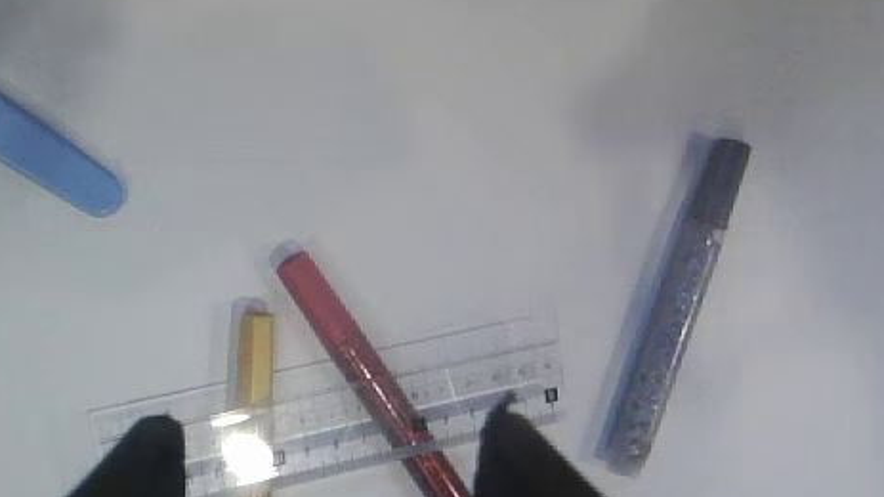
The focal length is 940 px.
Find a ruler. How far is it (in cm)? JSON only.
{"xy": [317, 432], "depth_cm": 32.6}
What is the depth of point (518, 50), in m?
0.336
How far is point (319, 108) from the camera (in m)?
0.321
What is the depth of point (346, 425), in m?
0.329
